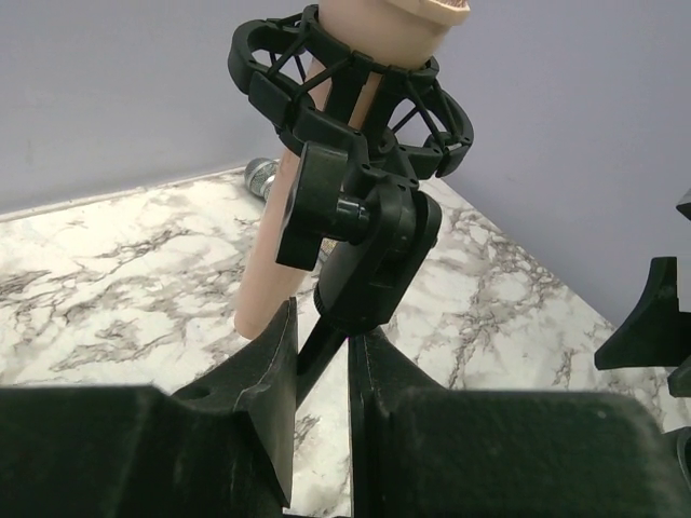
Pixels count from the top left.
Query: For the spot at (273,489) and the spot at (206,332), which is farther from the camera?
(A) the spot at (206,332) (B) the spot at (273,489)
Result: A
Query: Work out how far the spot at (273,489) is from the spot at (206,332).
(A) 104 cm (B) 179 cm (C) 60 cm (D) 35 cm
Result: D
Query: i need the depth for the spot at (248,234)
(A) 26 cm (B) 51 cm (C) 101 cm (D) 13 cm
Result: B
